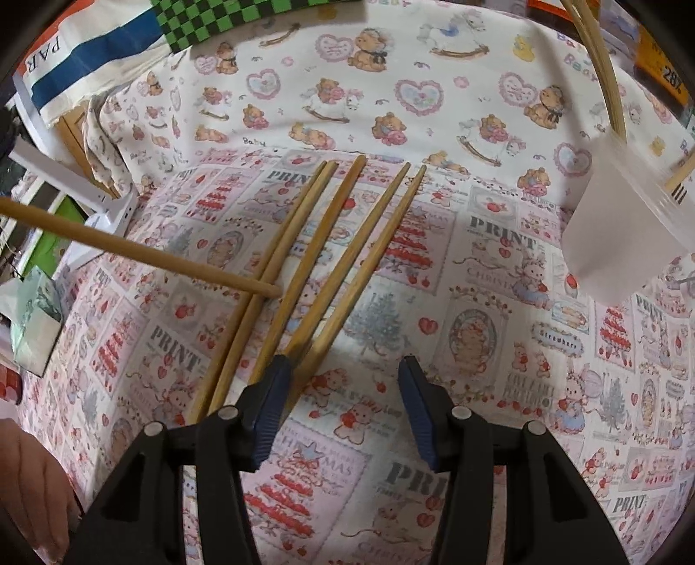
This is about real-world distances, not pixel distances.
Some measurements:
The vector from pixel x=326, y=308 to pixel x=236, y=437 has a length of 91 mm.
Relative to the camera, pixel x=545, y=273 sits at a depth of 142 mm.
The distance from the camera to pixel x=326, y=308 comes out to 147 mm.
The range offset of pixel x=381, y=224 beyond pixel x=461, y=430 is 103 mm.
